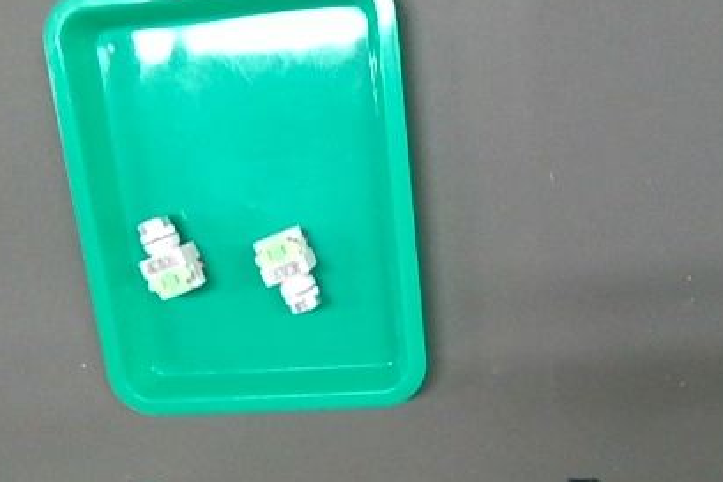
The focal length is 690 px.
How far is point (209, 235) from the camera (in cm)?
55.3
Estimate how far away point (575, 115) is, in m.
0.505
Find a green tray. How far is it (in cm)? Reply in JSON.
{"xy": [228, 103], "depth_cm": 52.7}
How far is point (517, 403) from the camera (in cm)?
56.1
